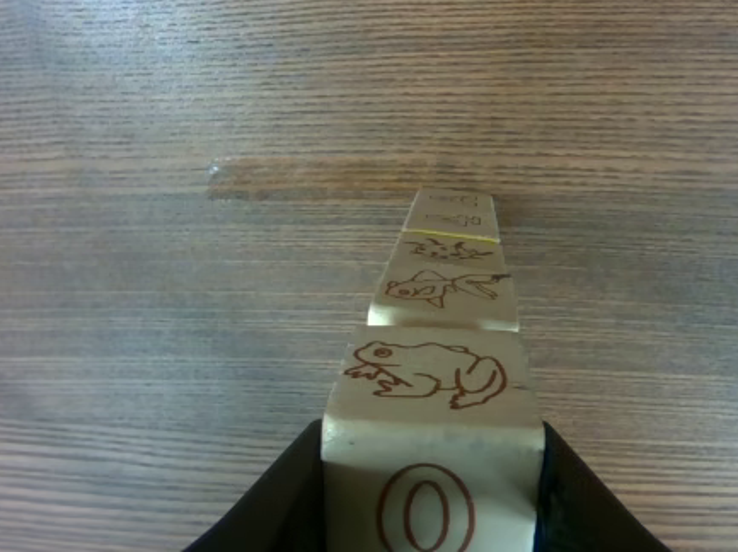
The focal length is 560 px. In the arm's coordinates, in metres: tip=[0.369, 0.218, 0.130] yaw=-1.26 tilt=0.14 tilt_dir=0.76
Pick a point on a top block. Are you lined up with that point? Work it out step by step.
Top block: at (449, 212)
Spot straight below the gripper: (430, 446)
Offset right in the image: about -0.001 m
Offset up in the image: about 0.016 m
Image right, in the arm's axes = (cos(yaw), sin(yaw)) = (cos(-1.26), sin(-1.26)) = (0.306, -0.952)
Image up, in the arm's axes = (-sin(yaw), cos(yaw)) = (0.952, 0.306)
Move = offset right * image right + offset up * image up = -0.001 * (0.306, -0.952) + 0.016 * (0.952, 0.306) = (0.015, 0.006) m
Target = tip + move = (0.369, 0.218) + (0.015, 0.006) = (0.384, 0.224) m
Length of the move = sqrt(0.015^2 + 0.006^2) = 0.016 m
Lined up (within 0.02 m)? 0.016 < 0.02, so yes
